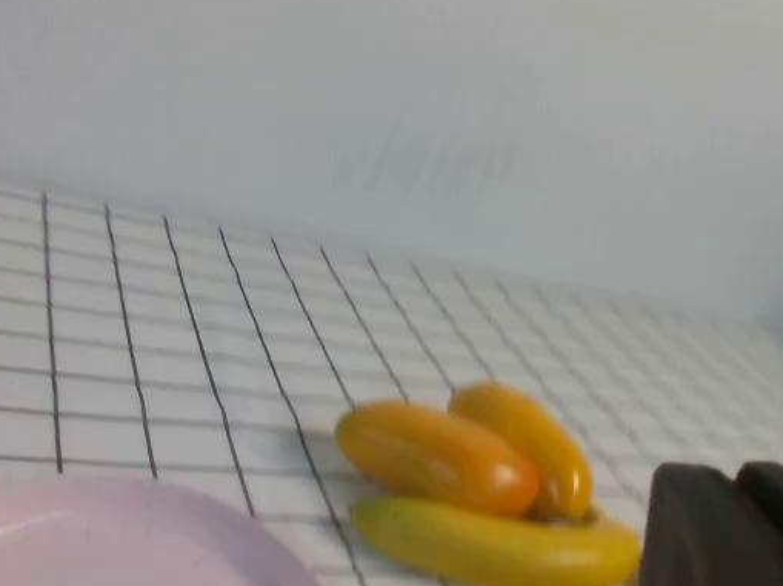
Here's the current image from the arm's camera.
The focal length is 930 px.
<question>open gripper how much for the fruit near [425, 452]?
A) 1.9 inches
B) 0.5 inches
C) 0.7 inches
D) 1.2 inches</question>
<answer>A) 1.9 inches</answer>
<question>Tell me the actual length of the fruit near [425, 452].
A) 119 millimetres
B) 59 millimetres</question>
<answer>A) 119 millimetres</answer>
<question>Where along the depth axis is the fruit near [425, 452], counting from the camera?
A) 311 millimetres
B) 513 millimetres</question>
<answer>B) 513 millimetres</answer>
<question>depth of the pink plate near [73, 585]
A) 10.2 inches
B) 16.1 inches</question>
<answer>B) 16.1 inches</answer>
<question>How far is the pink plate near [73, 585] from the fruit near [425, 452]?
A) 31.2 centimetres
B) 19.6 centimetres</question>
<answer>B) 19.6 centimetres</answer>
